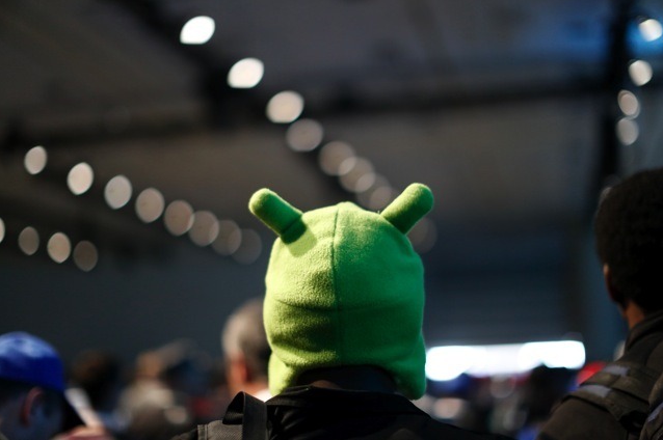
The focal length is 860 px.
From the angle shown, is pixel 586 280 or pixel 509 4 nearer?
pixel 509 4

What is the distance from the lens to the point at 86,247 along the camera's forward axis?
16703mm

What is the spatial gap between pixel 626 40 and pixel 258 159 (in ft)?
19.9

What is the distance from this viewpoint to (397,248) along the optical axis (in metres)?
1.50

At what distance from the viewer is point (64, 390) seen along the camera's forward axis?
238cm

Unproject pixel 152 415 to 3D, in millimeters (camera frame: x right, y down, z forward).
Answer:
(-909, 993, 4348)

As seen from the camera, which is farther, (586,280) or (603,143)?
(586,280)

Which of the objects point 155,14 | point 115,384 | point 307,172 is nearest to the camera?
point 115,384

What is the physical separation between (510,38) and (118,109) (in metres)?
4.98

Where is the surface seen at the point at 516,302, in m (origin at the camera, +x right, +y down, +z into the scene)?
(5.38, 2.40, 24.87)

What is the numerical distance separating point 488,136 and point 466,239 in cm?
794

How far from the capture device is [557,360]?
73.0 ft

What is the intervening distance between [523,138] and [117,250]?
29.9 feet

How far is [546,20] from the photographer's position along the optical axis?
849 cm

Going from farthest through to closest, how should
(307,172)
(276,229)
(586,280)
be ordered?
(586,280) > (307,172) > (276,229)

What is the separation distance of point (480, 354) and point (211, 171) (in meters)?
14.2

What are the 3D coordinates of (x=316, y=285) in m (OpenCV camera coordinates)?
(-0.02, 0.11, 1.42)

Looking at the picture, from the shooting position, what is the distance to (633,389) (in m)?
1.66

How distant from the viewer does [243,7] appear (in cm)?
789

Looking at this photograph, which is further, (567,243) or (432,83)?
(567,243)

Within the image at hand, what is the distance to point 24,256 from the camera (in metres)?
8.43

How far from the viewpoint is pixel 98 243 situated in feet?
55.5

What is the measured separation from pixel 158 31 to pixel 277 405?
748 centimetres
